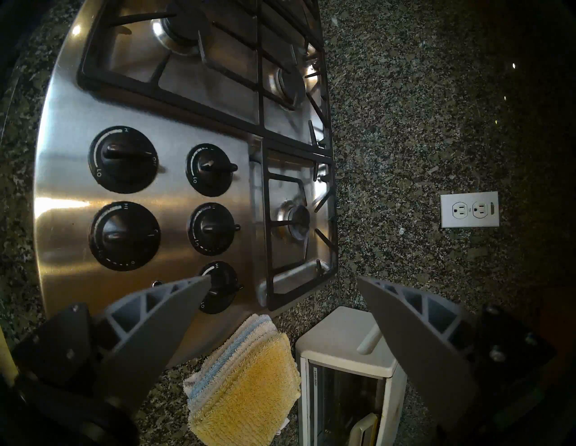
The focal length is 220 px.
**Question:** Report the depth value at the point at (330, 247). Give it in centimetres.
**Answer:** Its depth is about 50.2 cm.

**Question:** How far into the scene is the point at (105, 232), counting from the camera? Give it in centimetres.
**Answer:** The point at (105, 232) sits about 18.4 cm away.

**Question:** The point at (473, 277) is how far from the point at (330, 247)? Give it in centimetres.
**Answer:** I get 30.7 cm.

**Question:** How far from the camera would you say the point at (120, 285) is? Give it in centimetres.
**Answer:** 19.5 cm.

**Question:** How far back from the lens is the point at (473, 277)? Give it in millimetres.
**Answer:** About 388 mm.

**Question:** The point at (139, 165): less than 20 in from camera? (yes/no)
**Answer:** Yes.

